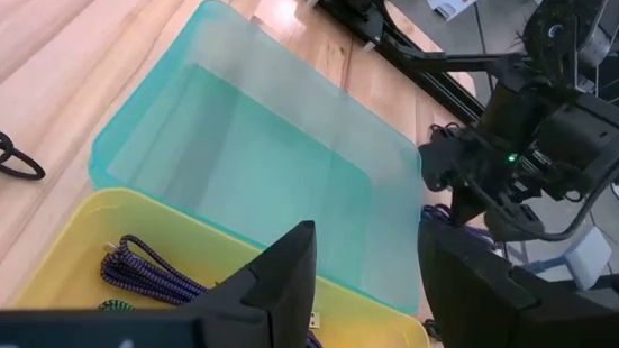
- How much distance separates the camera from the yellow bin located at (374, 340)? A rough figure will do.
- 0.31 m
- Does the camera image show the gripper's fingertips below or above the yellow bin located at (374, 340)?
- above
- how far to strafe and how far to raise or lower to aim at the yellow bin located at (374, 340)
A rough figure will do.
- right: 0.02 m, down: 0.19 m
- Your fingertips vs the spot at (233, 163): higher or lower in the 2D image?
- lower
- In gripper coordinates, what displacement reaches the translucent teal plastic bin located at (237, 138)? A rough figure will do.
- left: 0.10 m, down: 0.03 m, forward: 0.23 m
